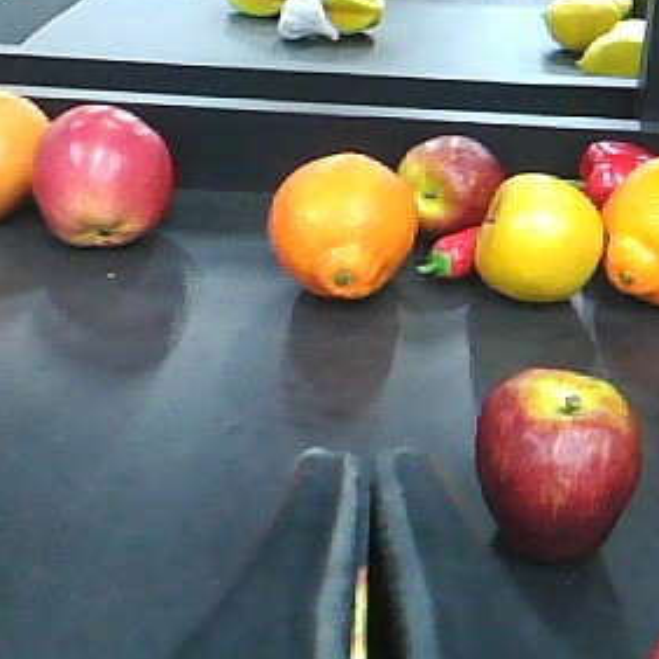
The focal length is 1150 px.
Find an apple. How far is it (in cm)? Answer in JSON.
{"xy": [555, 461], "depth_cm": 49.3}
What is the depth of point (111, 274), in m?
0.779
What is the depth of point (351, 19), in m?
1.308
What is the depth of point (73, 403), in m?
0.636
